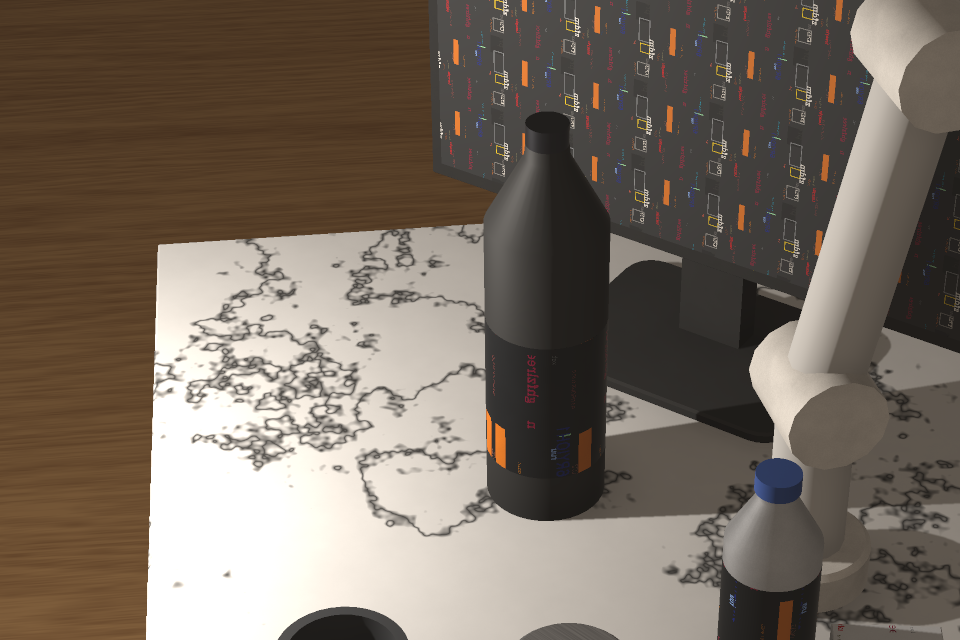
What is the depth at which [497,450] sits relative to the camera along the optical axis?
1.645m

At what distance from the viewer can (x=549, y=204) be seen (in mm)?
1522

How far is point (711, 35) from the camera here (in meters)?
1.666

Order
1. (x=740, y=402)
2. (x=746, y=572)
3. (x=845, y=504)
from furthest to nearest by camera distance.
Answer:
(x=740, y=402) → (x=845, y=504) → (x=746, y=572)

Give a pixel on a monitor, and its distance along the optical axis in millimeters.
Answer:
(691, 169), 1739 millimeters

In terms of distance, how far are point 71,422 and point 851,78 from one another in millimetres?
1406

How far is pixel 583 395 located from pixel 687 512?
0.134 m

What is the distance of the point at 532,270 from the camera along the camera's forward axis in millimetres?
1535

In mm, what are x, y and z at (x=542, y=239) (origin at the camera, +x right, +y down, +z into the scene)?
(42, -54, 1525)

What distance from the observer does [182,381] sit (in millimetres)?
1807

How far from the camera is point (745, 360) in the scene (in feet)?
5.916

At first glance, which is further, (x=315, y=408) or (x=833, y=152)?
(x=315, y=408)

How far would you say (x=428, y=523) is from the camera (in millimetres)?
1659

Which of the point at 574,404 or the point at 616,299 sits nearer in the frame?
the point at 574,404

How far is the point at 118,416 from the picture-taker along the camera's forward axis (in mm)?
2766

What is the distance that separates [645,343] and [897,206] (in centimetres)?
44.1

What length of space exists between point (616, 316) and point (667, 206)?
12.5 cm

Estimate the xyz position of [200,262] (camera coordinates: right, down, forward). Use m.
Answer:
(-0.240, -0.049, 1.947)
